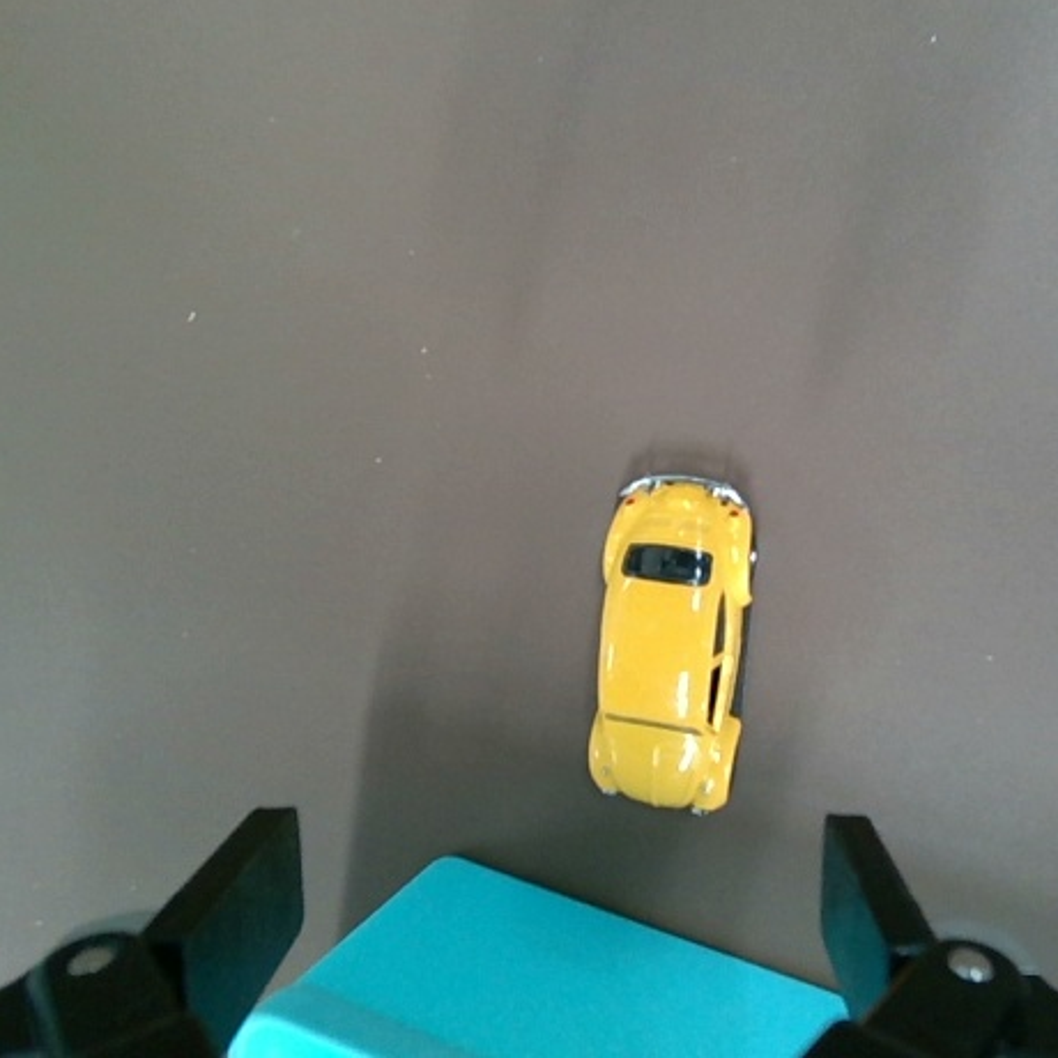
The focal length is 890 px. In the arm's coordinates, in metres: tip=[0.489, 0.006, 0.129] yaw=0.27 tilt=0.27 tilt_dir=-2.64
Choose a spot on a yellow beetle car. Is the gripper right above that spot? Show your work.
Yellow beetle car: at (681, 541)
Going straight down, the gripper lands at: (678, 654)
Offset right in the image: about 0.000 m
Offset up in the image: about 0.032 m
Image right, in the arm's axes = (cos(yaw), sin(yaw)) = (cos(0.27), sin(0.27)) = (0.964, 0.267)
Image up, in the arm's axes = (-sin(yaw), cos(yaw)) = (-0.267, 0.964)
Move = offset right * image right + offset up * image up = 0.000 * (0.964, 0.267) + 0.032 * (-0.267, 0.964) = (-0.009, 0.031) m
Target = tip + move = (0.489, 0.006) + (-0.009, 0.031) = (0.480, 0.037) m
Length of the move = sqrt((-0.009)^2 + 0.031^2) = 0.032 m
Lined up (within 0.02 m)? 0.032 >= 0.02, so no
